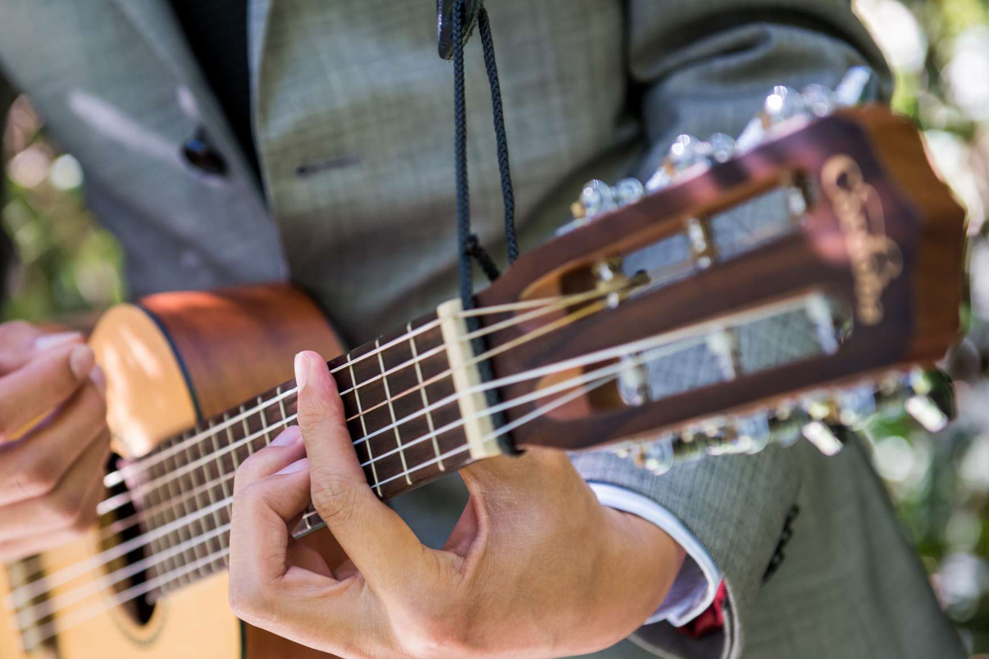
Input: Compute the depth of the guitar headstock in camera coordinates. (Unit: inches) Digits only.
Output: 17.7
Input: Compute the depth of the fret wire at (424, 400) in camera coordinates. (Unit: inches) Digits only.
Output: 21.4
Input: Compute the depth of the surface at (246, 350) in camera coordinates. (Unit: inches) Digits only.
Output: 28.9
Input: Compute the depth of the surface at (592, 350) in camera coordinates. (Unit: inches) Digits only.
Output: 19.4
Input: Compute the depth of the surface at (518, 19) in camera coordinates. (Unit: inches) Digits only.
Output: 27.2
